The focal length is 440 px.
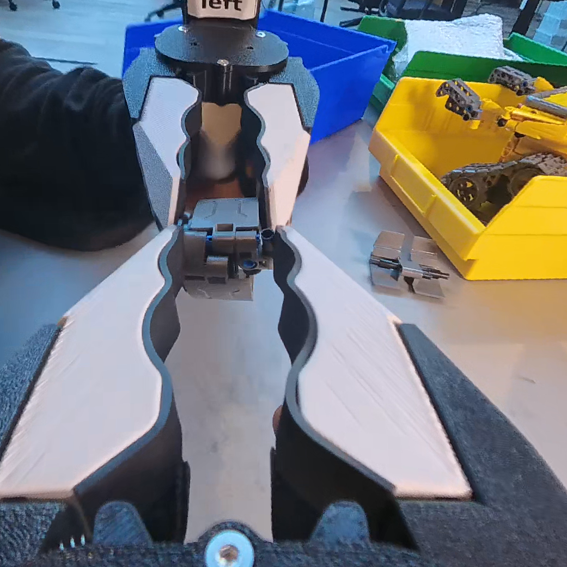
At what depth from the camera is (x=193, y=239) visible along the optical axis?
0.145 m

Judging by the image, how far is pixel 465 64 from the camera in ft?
1.978

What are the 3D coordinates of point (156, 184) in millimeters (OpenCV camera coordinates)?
(-52, -40, 170)

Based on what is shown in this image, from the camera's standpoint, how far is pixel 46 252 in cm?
31.5

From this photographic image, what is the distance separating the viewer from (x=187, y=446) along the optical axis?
226 millimetres

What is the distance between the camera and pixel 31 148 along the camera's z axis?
1.022 ft

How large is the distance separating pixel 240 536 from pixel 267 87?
21.0cm

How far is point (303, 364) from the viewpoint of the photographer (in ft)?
0.299

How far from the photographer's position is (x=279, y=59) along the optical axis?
0.230 m

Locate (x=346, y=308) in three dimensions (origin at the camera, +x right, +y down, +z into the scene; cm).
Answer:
(1.3, 0.5, 10.0)

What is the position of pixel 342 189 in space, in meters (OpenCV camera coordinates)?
(0.060, -0.100, 0.476)

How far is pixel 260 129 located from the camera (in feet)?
0.672

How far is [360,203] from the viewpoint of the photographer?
0.460m
